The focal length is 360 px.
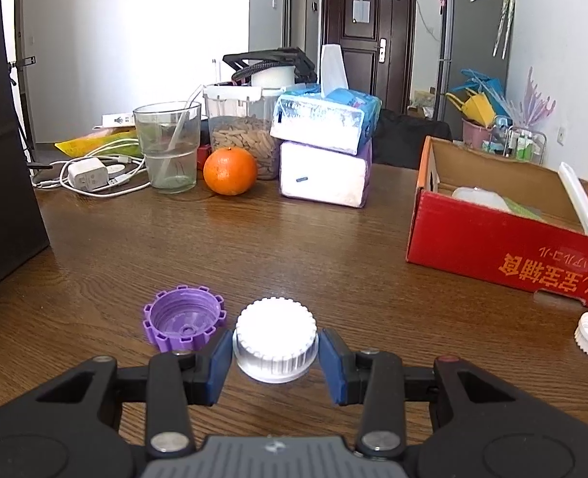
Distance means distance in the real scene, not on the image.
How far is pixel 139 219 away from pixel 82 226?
70mm

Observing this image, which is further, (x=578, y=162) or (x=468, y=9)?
(x=468, y=9)

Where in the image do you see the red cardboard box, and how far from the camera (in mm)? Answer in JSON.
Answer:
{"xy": [520, 258], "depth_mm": 267}

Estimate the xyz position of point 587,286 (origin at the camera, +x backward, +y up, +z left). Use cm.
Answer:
(-24.9, -4.1, -27.1)

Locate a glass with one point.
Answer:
(168, 147)

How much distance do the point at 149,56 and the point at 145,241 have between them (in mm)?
2919

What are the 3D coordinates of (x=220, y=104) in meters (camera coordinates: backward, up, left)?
(-0.440, 0.175, 0.093)

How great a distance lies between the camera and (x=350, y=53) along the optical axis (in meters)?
4.11

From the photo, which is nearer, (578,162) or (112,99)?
(578,162)

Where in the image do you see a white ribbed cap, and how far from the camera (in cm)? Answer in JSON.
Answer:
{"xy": [276, 346], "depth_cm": 13.8}

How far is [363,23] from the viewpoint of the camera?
3.88 metres

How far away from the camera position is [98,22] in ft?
8.29

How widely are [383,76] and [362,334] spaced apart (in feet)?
14.95

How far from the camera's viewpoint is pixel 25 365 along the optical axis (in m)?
0.18

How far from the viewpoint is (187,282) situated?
0.28 m

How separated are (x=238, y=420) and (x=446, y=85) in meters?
2.96

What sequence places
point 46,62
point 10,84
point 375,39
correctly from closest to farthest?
point 10,84 → point 46,62 → point 375,39

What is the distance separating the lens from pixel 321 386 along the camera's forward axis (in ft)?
0.65

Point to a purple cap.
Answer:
[184,326]

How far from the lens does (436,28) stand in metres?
3.63

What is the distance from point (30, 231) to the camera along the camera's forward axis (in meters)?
0.29
